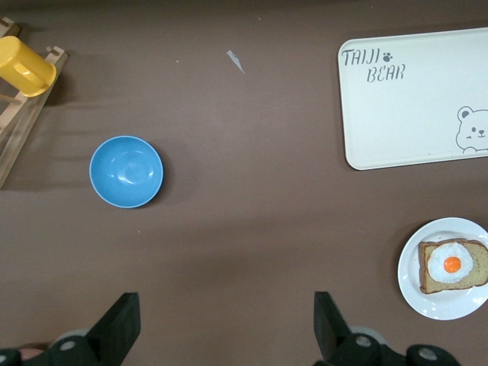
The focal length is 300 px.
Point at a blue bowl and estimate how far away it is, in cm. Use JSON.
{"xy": [126, 165], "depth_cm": 57.7}
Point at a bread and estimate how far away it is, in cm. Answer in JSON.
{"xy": [476, 277], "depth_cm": 61.2}
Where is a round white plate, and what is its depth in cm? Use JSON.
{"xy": [453, 304], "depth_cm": 63.0}
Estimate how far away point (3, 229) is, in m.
0.589
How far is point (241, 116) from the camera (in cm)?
59.8
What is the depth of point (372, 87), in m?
0.605
